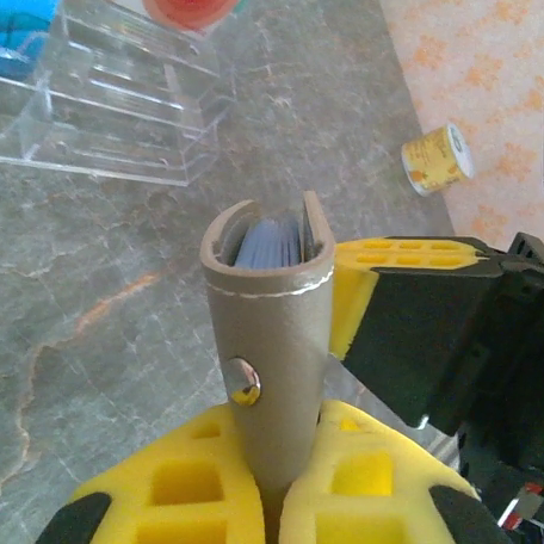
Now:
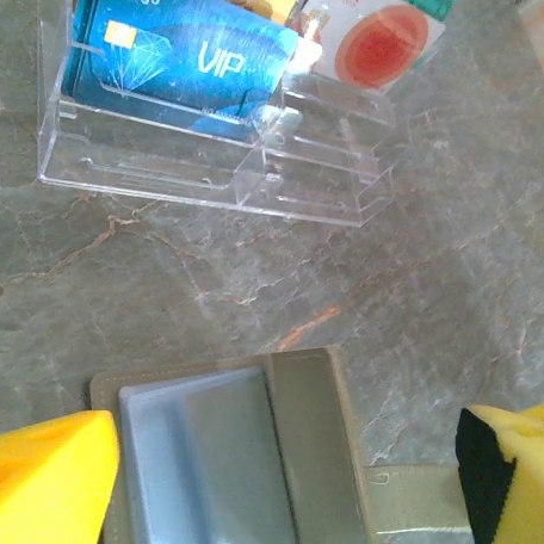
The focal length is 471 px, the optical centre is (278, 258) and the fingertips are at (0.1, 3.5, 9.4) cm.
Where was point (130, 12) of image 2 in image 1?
out of view
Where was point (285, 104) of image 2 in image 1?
[70, 37]
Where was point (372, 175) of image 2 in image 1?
[196, 129]
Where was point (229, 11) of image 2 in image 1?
out of view
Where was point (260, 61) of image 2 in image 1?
out of view
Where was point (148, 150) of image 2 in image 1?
out of view
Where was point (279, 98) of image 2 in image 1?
[61, 28]
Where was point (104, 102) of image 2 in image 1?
out of view
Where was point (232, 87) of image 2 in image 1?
out of view
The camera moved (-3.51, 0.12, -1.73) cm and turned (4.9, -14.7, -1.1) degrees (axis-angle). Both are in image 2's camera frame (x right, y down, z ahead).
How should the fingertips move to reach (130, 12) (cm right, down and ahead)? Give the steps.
Match in image 1: out of view, so can't triangulate
Estimated depth ≈ 17.7 cm
Right of the camera ≈ -5.6 cm
Down from the camera ≈ -9.4 cm
From the fingertips = (right, down, depth) - fingertips = (-5.6, -9.4, 17.7) - (0.1, 3.5, 9.4) = (-5.7, -12.9, 8.3) cm
Between the fingers? no
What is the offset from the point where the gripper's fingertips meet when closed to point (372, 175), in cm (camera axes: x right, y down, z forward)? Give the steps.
Match in image 1: (196, 129)
Lens distortion: small
Corrected for the turn = (196, 129) rotated by (-4.9, 14.7, 1.1) degrees = (320, 172)
Disparity in x = 320 - 372 = -52 px
Pixels from centre = 320 - 278 = 42 px
Depth = (focal length * move right - pixels from centre * move ahead) / disparity = (471 * (-3.51) - 42 * (-1.73)) / (-52) = (-1653.21 - (-72.66)) / (-52) = -1580.55 / (-52) = 30.4 cm
Right of the camera = (x - centre x) * depth / focal length = (372 - 278) * 30.4 / 471 = 6.1 cm
Down from the camera = (y - centre y) * depth / focal length = (175 - 258) * 30.4 / 471 = -5.4 cm
From the fingertips = (right, down, depth) - fingertips = (6.1, -5.4, 30.4) - (0.1, 3.5, 9.4) = (6.0, -8.9, 21.0) cm
Between the fingers? no
